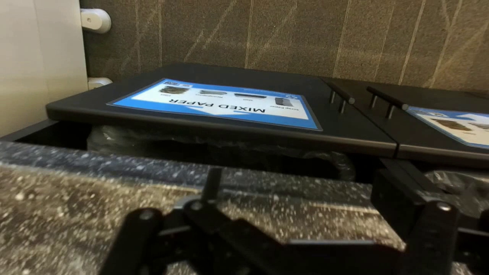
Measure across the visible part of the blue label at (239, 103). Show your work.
Actual span ≈ 28.5 cm
Opposite edges: (136, 92), (311, 112)
Apparent span = √((311 - 136)² + (112 - 92)²) = 176 px
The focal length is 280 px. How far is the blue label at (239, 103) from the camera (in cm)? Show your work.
Distance from the camera = focal length · actual span / apparent span = 280 · 28.5 / 176 = 45.3 cm
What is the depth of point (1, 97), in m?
0.690
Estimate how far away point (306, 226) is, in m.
0.184
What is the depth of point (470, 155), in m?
0.350
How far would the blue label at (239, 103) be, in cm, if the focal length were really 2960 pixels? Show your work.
Distance from the camera = focal length · actual span / apparent span = 2960 · 28.5 / 176 = 479.3 cm
